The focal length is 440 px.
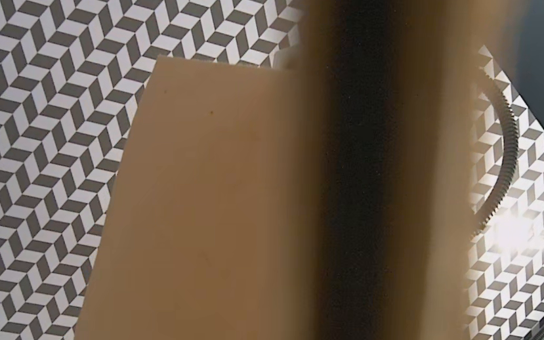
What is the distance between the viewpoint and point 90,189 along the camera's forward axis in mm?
651

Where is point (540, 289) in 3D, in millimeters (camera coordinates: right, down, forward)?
(469, 197, 745)

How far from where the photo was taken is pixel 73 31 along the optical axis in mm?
644

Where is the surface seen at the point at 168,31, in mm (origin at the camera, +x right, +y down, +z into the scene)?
(-144, -176, 663)

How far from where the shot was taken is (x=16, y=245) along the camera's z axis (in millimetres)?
637

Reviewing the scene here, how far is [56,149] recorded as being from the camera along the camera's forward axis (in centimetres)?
64.3

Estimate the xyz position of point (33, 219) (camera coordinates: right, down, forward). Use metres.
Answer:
(-0.345, 0.072, 0.640)

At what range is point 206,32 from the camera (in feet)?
2.20

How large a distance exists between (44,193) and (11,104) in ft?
0.40

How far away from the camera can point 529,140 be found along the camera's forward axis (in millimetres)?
732

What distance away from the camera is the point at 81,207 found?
64.9cm

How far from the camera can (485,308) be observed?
731 mm

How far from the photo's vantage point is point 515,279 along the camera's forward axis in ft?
2.42
